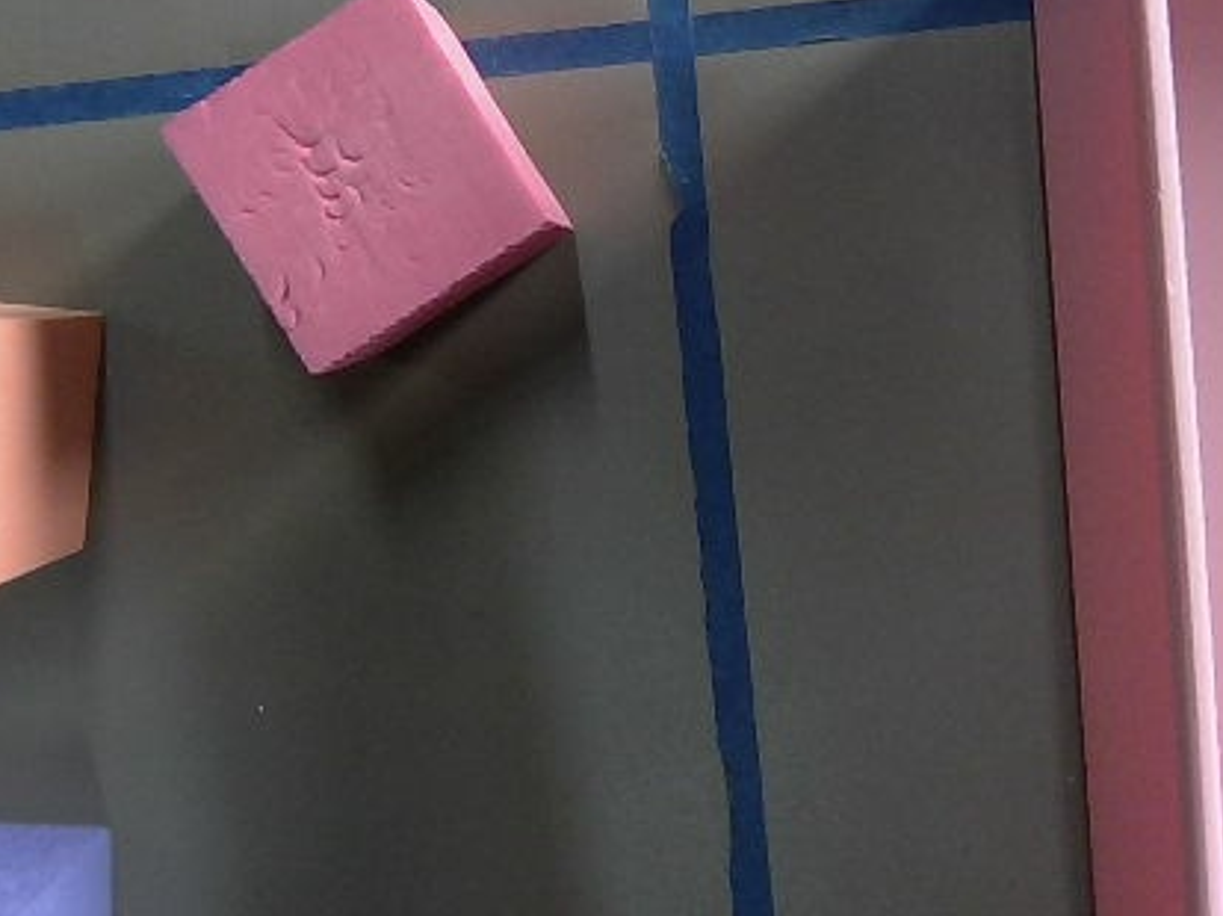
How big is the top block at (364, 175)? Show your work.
True span ≈ 6.4 cm
Endpoints: (284, 45), (448, 309)
Apparent span = sqrt((448 - 284)^2 + (309 - 45)^2) = 311 px
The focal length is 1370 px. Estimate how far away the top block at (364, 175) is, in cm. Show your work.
Depth = focal length * true span / apparent span = 1370 * 6.4 / 311 = 28.2 cm
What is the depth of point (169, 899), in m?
0.350
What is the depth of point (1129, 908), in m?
0.292
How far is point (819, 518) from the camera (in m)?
0.337
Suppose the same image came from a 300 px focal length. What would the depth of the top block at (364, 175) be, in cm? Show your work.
Depth = focal length * true span / apparent span = 300 * 6.4 / 311 = 6.2 cm
